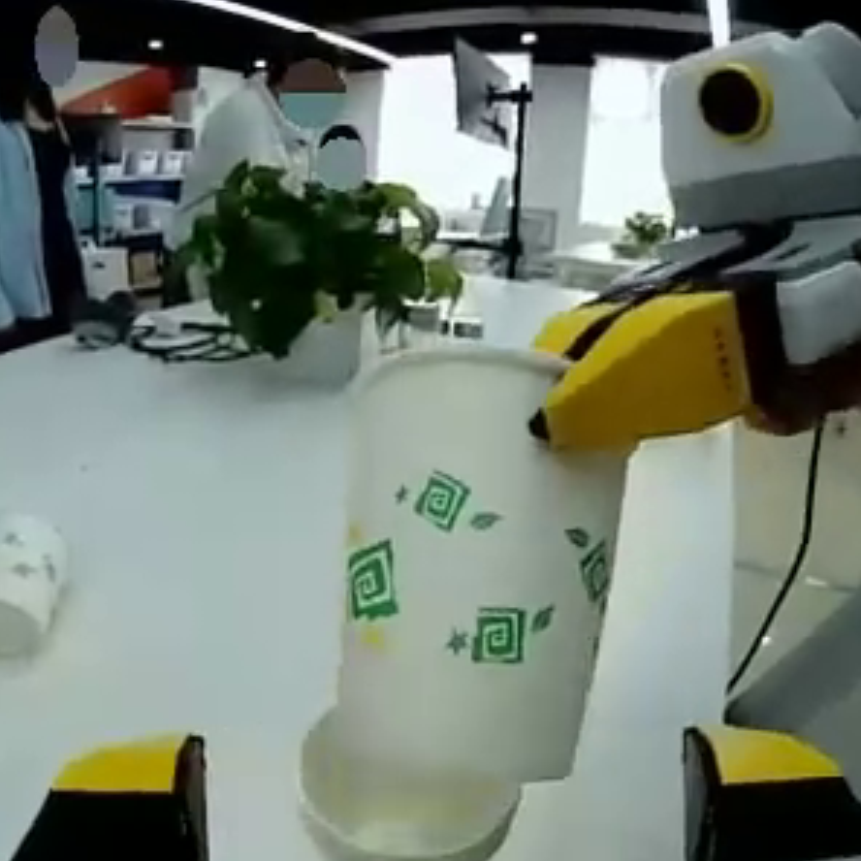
> Wiping the photo from its left edge toward its right edge, which gets reached sooner, the white paper cup at column 478, row 530 or the potted plant at column 298, row 260?
the potted plant
> If the camera fired its flash, would the potted plant at column 298, row 260 catch more of that light than the white paper cup at column 478, row 530?
no
> From the camera, which is not to the right of the other, the potted plant at column 298, row 260 or the white paper cup at column 478, row 530?
the potted plant
> If both were identical tools, which would look larger to this wrist camera, the white paper cup at column 478, row 530 or the potted plant at column 298, row 260?
the white paper cup
> Were the photo printed and hung upside down on a wall, which of the white paper cup at column 478, row 530 or the potted plant at column 298, row 260 would be seen nearer the floor?
the potted plant
